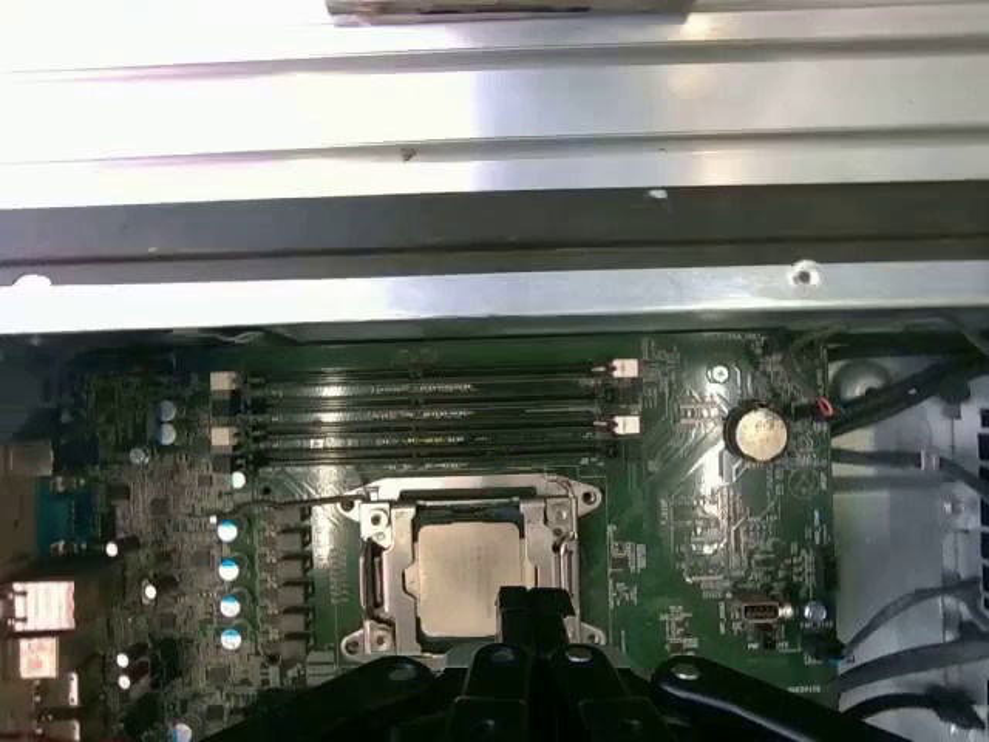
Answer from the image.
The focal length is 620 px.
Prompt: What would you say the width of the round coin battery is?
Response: 0.024 m

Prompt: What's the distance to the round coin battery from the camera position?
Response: 0.237 m

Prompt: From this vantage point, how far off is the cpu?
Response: 0.234 m

